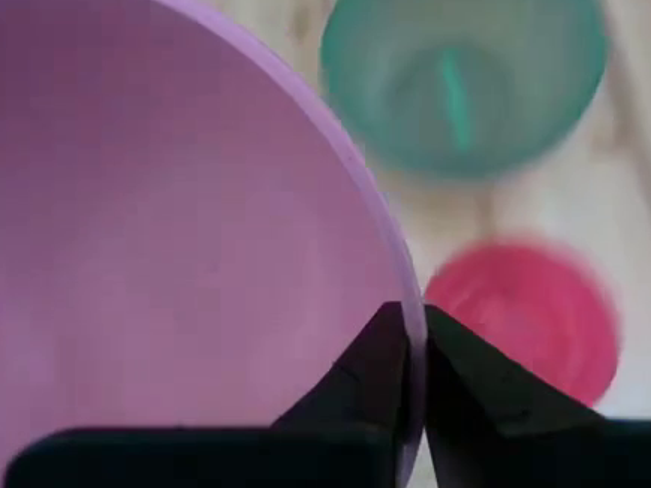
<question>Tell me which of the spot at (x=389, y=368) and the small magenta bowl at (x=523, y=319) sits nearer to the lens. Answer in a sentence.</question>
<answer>Comparing the spot at (x=389, y=368) and the small magenta bowl at (x=523, y=319), the smaller distance from the camera belongs to the spot at (x=389, y=368).</answer>
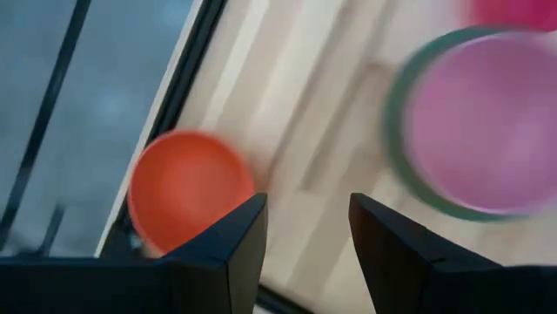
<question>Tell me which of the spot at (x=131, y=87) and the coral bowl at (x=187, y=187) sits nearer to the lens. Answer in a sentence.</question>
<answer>Comparing the spot at (x=131, y=87) and the coral bowl at (x=187, y=187), the smaller distance from the camera belongs to the coral bowl at (x=187, y=187).</answer>
